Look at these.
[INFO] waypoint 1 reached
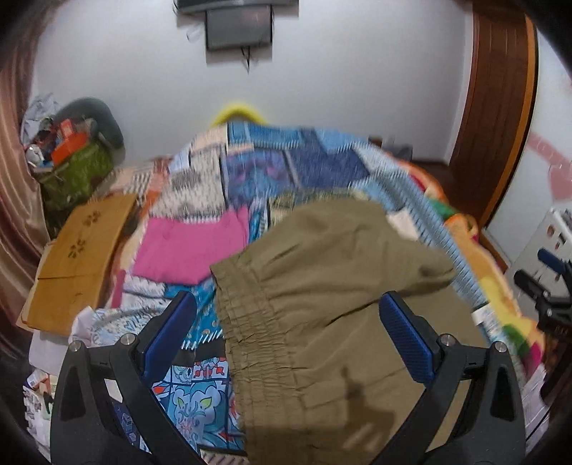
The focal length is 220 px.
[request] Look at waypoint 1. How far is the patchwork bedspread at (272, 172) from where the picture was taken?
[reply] Approximately 58.6 centimeters.
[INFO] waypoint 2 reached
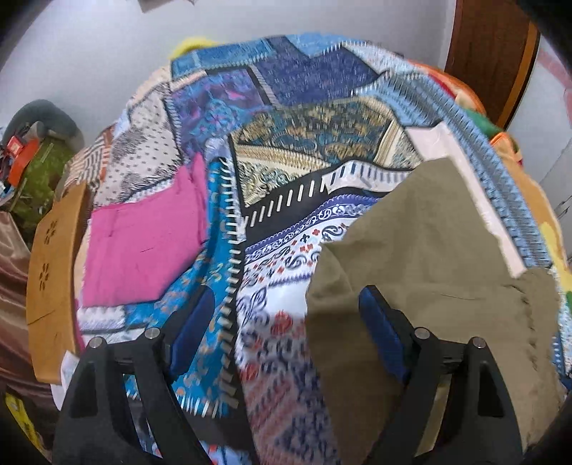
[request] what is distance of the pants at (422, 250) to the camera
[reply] Approximately 12.1 centimeters.
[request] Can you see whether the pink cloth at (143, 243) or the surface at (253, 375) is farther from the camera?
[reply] The pink cloth at (143, 243).
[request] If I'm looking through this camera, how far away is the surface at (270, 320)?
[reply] Approximately 12.7 centimeters.
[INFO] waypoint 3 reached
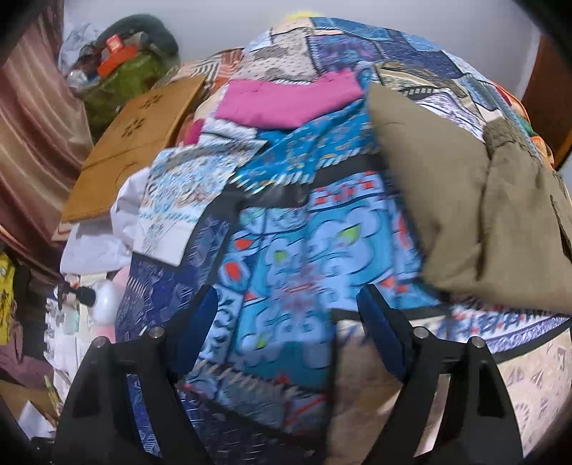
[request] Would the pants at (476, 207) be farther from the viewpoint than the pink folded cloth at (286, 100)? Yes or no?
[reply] No.
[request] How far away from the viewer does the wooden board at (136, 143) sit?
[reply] Approximately 37.7 centimeters.
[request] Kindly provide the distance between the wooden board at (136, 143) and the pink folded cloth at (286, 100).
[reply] Approximately 34.0 centimeters.
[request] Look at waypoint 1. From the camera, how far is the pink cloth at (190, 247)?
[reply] Approximately 41.0 centimeters.
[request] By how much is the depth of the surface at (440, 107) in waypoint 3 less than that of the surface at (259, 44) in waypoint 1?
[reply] 74.3 centimeters.
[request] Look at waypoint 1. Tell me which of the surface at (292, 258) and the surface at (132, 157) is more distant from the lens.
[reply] The surface at (132, 157).
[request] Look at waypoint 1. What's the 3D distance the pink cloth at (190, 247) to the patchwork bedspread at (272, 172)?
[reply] Approximately 30.3 centimeters.
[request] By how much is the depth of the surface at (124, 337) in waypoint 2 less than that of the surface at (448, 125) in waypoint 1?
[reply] 140.0 centimeters.
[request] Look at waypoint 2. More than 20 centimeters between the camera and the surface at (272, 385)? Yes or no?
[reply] No.
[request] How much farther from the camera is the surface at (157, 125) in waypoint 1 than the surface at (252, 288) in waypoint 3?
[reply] 97.8 centimeters.
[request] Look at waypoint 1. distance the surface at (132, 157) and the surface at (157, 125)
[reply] Approximately 32.6 centimeters.
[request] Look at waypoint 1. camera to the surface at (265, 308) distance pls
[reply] Approximately 23.5 centimeters.
